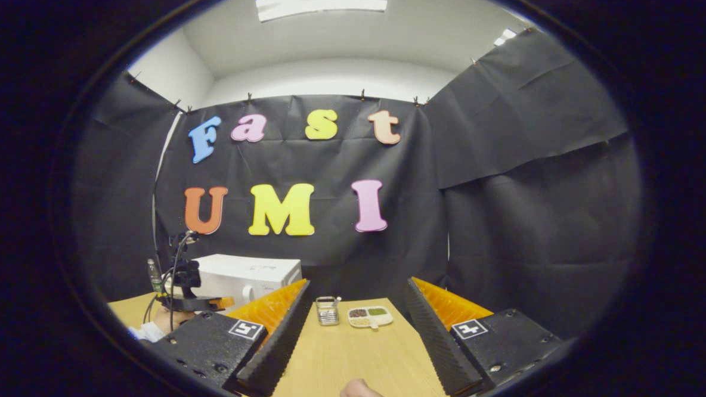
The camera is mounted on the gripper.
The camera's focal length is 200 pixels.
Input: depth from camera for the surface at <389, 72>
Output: 1452 millimeters
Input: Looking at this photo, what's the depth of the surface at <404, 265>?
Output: 983 millimeters
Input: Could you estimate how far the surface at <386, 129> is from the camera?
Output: 1149 millimeters
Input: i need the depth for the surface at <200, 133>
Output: 924 millimeters
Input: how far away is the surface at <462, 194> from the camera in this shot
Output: 930 millimeters
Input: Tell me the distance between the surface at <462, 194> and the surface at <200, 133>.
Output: 1694 millimeters
